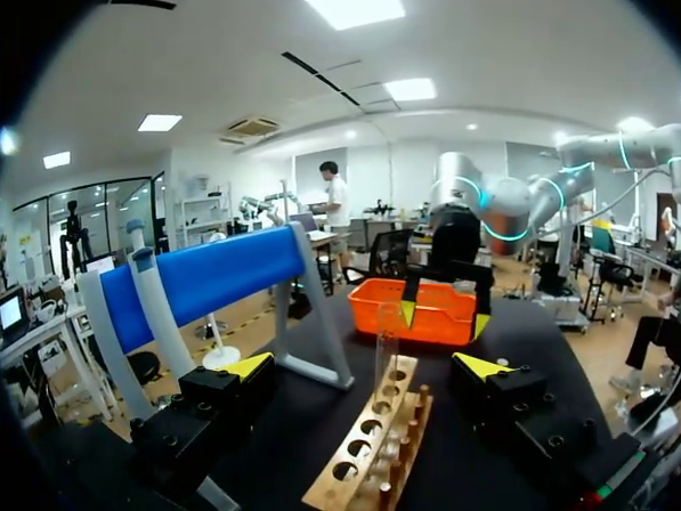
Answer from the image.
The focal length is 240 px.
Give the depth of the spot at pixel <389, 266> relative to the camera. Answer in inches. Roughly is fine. It's 79 inches away.
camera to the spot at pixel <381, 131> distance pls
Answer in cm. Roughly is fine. The camera is 425 centimetres from the spot at pixel <381, 131>.
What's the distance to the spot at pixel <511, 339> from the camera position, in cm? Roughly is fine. Approximately 43 centimetres.
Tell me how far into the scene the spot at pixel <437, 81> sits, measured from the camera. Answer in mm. It's 2249 millimetres away.
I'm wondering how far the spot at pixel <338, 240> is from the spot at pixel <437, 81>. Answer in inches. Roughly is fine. It comes to 96 inches.
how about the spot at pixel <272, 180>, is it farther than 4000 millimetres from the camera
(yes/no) Yes.
